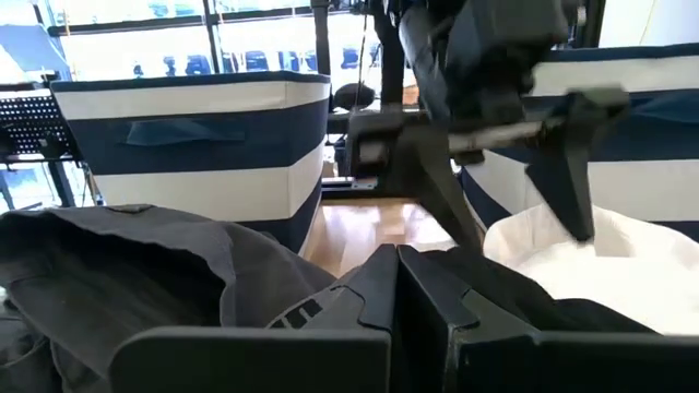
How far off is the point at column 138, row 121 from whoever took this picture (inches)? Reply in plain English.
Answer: From the lens, the point at column 138, row 121 is about 14.9 in away.
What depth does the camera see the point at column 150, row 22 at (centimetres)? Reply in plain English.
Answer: The point at column 150, row 22 appears at a camera distance of 283.4 cm.
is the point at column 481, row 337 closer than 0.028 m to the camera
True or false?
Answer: False
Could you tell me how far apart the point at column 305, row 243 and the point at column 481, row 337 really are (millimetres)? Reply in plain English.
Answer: In the real scene, the point at column 305, row 243 and the point at column 481, row 337 are separated by 489 mm, point to point.
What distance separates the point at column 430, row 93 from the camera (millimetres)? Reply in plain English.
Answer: From the viewpoint of this photo, the point at column 430, row 93 is 230 mm away.
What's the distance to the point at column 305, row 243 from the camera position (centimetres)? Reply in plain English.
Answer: The camera is separated from the point at column 305, row 243 by 53.3 cm.
